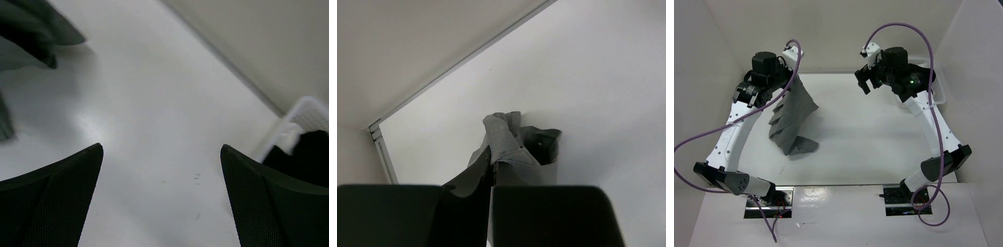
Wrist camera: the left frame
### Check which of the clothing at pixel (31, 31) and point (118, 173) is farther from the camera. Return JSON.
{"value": "point (118, 173)"}

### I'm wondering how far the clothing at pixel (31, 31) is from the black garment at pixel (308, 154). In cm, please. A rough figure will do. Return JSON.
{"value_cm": 67}

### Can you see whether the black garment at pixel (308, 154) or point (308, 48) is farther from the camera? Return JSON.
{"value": "black garment at pixel (308, 154)"}

